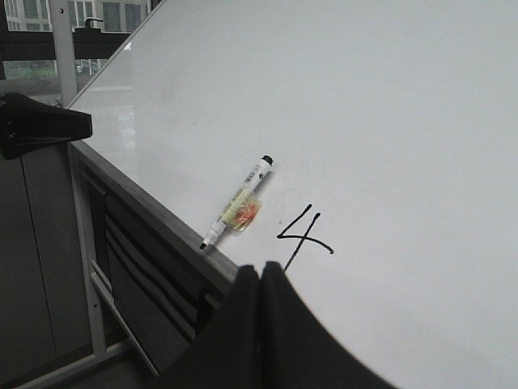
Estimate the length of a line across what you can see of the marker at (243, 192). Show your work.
Physical size ≈ 13.1 cm
Edges: (201, 248), (270, 157)
Apparent size = √((270 − 201)² + (248 − 157)²) = 114 px
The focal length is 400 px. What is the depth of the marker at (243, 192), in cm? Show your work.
Depth = focal length × physical size ÷ apparent size = 400 × 13.1 ÷ 114 = 46.0 cm
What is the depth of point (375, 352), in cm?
31.5
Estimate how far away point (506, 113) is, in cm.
35.8
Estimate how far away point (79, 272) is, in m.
1.166
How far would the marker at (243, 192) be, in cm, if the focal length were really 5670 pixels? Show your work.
Depth = focal length × physical size ÷ apparent size = 5670 × 13.1 ÷ 114 = 651.6 cm
